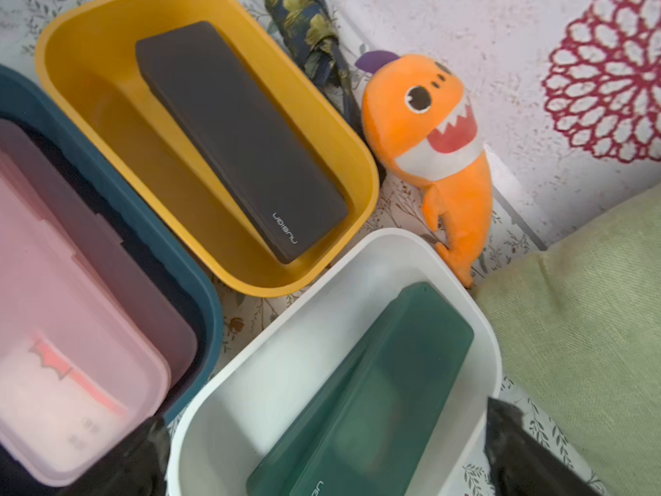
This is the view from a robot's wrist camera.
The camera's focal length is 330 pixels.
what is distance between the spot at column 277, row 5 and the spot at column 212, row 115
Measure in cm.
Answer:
Just about 17.5 centimeters.
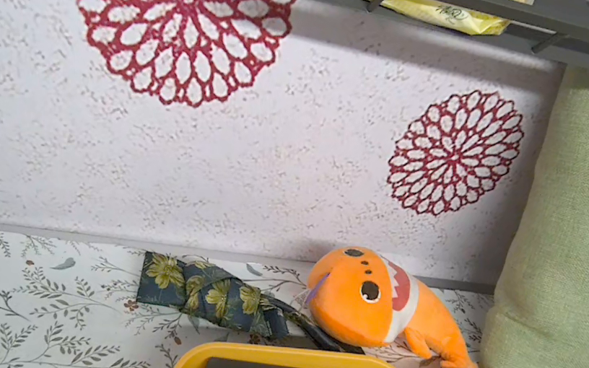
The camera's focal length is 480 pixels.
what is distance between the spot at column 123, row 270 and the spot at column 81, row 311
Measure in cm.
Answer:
Just about 7.2 centimeters.
